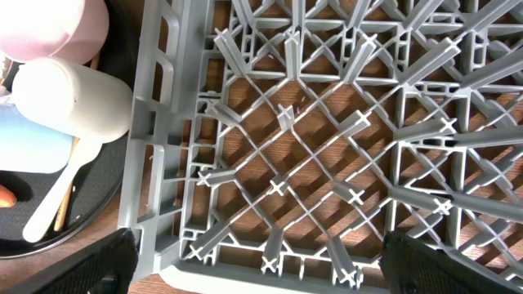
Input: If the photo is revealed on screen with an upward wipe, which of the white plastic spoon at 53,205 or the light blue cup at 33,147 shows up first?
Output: the white plastic spoon
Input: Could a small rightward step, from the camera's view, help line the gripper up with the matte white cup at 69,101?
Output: no
